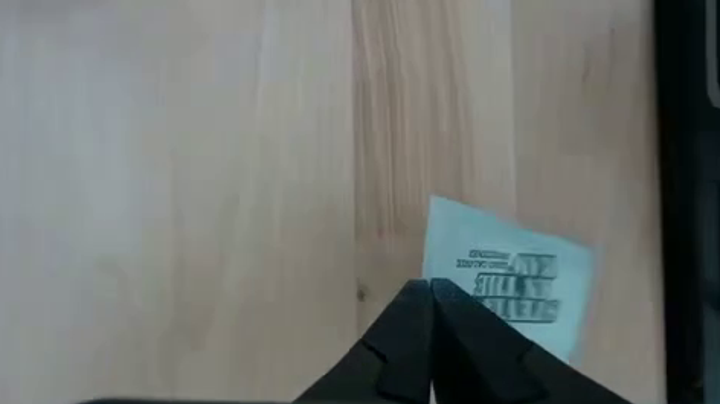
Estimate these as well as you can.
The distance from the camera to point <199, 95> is 5in.
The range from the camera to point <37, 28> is 5in.
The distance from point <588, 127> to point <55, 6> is 6in.
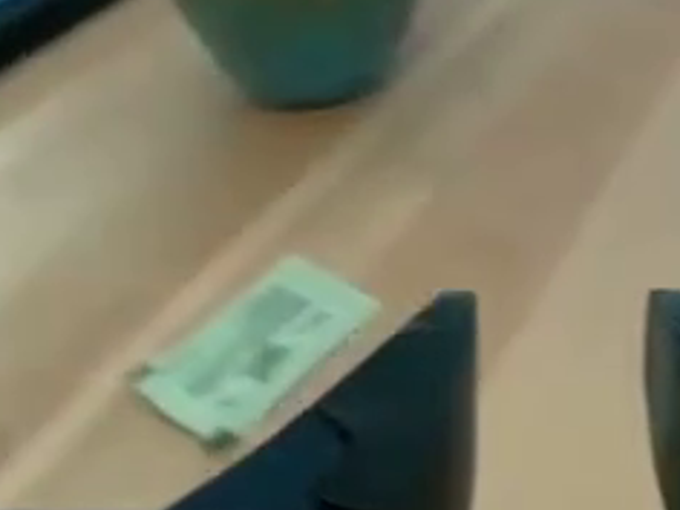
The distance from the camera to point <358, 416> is 3in.
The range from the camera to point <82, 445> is 10in.
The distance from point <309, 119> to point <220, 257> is 3in.
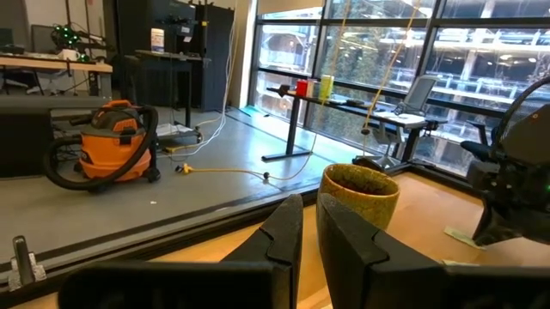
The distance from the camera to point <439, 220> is 21in.
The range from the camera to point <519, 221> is 15in.
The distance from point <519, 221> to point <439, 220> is 6in.
